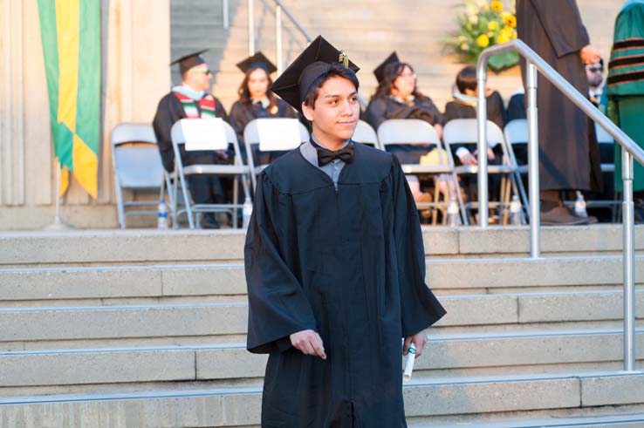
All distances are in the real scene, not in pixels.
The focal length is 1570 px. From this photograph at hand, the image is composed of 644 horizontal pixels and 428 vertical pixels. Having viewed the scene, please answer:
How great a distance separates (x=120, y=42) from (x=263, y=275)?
27.7 ft

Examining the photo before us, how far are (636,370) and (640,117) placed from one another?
12.7 ft

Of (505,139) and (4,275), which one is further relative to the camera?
(505,139)

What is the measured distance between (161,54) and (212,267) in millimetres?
5275

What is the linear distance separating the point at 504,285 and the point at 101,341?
2333 millimetres

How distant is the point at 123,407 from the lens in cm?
720

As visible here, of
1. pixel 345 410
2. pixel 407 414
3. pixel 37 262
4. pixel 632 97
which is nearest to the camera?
pixel 345 410

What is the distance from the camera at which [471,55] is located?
18.6 meters

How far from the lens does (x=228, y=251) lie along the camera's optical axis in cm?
891

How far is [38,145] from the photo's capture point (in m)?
12.9

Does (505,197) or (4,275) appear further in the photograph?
(505,197)

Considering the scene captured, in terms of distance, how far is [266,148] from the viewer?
12089 millimetres

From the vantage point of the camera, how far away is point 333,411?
500cm

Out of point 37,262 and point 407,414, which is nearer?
point 407,414

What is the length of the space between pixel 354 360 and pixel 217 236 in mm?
3931

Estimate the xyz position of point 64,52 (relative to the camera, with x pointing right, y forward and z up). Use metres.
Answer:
(-2.10, 12.75, 1.31)

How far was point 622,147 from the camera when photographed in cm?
836

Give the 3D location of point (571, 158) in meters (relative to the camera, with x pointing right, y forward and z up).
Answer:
(1.73, 10.90, 0.39)

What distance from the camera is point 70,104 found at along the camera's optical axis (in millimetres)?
12770

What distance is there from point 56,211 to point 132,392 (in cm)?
557

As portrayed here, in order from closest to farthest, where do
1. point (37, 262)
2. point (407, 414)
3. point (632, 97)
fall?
point (407, 414), point (37, 262), point (632, 97)

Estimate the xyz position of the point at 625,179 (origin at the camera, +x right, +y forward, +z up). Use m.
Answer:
(1.61, 8.30, 0.18)

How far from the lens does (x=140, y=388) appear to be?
7605mm
